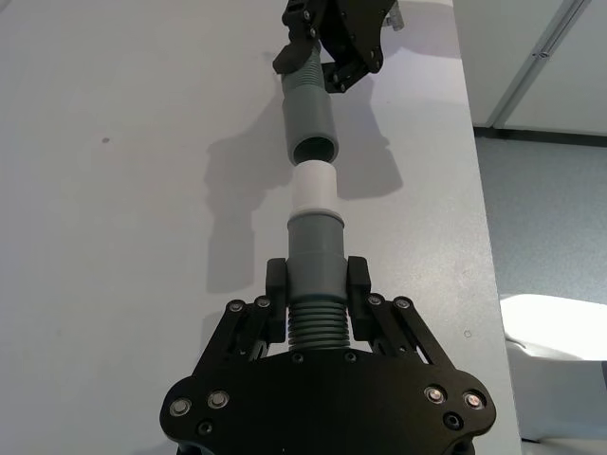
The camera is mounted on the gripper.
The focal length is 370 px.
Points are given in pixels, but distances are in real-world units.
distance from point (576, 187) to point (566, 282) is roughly fifty-two centimetres
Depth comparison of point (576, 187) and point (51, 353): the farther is point (576, 187).
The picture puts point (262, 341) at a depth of fifteen centimetres.
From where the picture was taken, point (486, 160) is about one hundred fifty-one centimetres away.
